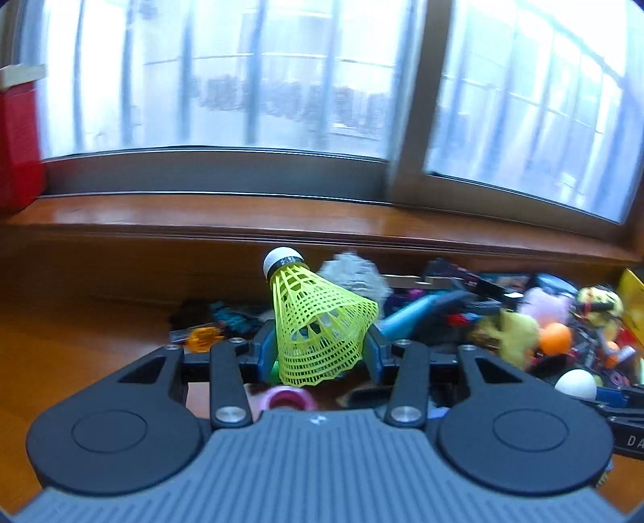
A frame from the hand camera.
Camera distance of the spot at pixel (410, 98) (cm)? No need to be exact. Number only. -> 32
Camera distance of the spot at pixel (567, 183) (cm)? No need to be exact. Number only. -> 56
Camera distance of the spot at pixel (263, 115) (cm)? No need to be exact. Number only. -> 44
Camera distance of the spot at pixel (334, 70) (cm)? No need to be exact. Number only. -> 41
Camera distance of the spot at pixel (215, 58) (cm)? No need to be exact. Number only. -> 38
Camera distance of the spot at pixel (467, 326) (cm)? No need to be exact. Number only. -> 25
